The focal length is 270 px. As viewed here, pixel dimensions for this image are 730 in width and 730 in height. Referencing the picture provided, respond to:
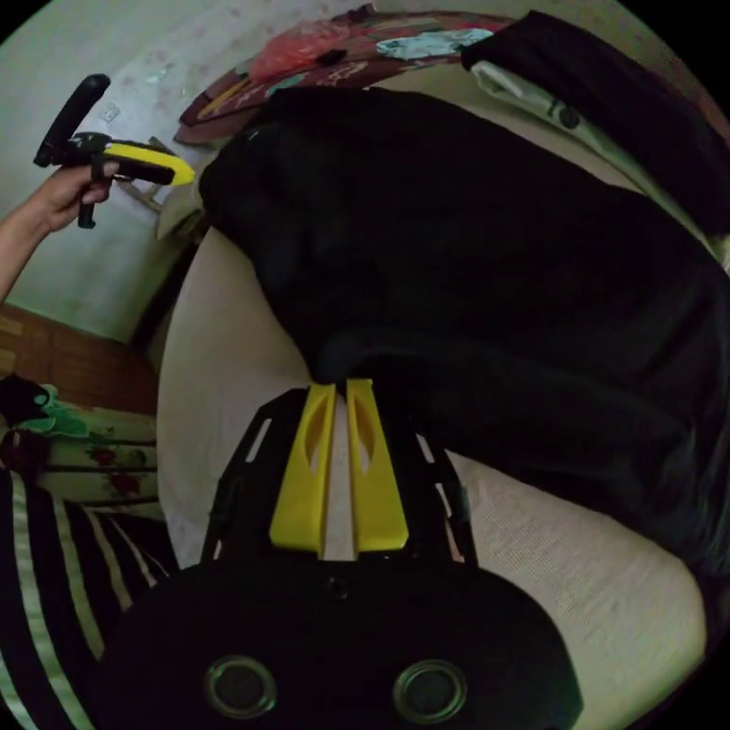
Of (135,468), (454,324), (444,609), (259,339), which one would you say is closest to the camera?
(444,609)

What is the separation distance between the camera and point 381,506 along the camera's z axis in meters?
0.066

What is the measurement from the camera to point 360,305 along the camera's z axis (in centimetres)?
18.2

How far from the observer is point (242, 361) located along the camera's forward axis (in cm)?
23.6

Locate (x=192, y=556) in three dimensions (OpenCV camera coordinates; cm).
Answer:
(-18.9, 21.5, 21.1)

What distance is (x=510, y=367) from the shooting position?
14.3cm

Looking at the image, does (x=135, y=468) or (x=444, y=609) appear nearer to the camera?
(x=444, y=609)

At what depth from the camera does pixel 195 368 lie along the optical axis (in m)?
0.259

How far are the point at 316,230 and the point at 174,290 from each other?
173.7 cm

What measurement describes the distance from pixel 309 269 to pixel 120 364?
169.8 cm

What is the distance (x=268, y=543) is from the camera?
55 mm

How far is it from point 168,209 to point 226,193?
1.131 m

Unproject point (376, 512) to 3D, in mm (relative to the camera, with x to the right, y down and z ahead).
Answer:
(4, 39, 64)

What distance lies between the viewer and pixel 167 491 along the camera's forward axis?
0.792 ft

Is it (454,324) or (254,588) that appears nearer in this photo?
(254,588)

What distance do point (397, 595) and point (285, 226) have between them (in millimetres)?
254

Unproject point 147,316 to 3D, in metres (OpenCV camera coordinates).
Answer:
(-1.413, -0.351, 1.383)

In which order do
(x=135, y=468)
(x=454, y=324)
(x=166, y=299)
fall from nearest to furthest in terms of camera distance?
(x=454, y=324), (x=135, y=468), (x=166, y=299)

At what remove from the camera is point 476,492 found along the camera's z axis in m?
0.155

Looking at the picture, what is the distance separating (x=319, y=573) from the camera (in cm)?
4.4

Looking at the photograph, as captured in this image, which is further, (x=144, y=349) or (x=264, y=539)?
(x=144, y=349)

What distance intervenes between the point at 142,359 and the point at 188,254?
0.752m

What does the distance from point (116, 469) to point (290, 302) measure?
0.964 m
